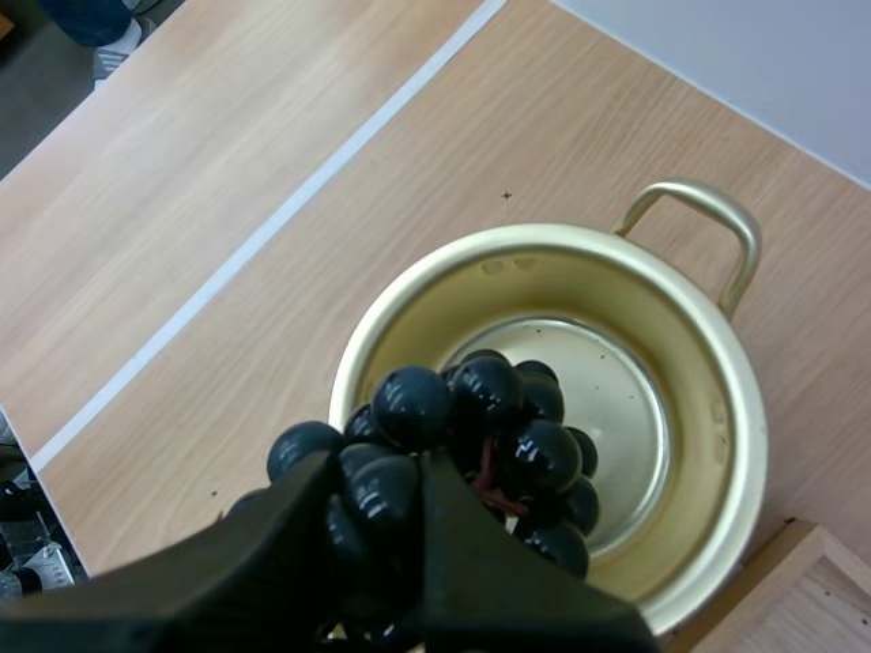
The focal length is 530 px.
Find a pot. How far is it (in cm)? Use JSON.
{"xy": [648, 359], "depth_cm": 25.3}
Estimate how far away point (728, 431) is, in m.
0.186
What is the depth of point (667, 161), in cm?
28.9
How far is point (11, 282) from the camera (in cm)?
38.2
